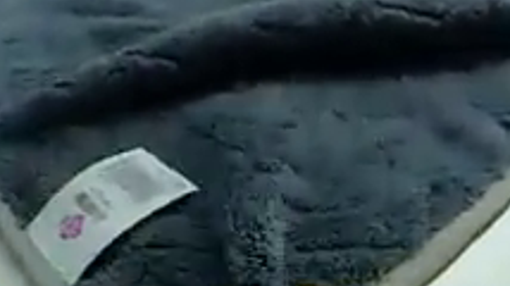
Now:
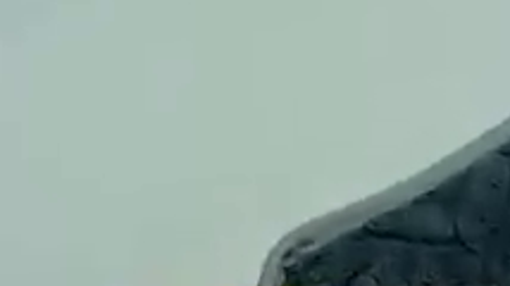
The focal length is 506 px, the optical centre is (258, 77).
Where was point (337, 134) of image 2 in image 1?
out of view
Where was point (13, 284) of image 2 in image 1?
out of view
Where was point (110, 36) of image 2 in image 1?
out of view
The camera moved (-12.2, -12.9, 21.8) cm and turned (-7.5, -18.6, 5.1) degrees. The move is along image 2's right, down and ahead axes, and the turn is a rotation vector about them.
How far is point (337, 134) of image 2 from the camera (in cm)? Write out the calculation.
Match in image 1: out of view, so can't triangulate
Estimated depth: about 17.4 cm
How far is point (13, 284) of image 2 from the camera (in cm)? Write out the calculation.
Match in image 1: out of view, so can't triangulate
Estimated depth: about 16.4 cm
